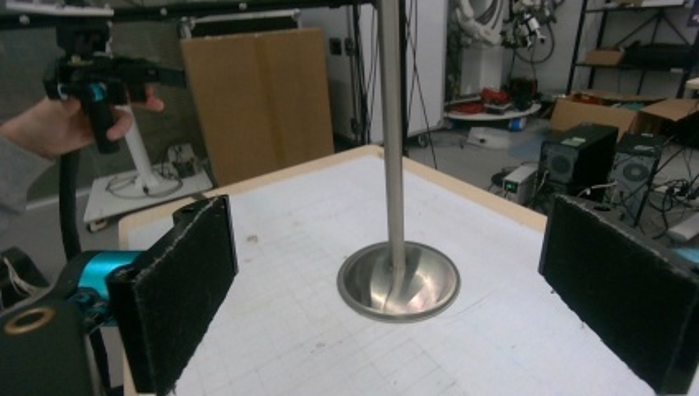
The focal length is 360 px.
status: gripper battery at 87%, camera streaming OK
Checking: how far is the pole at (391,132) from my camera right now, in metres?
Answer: 0.34 m.
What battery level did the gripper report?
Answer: 87%
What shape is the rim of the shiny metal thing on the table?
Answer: Round, like a circle
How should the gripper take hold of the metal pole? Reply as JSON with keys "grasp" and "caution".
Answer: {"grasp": "close both jaws around the upright shaft", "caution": "smooth metal may slip, so grip firmly and lift straight up"}
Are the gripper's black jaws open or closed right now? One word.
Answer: Open
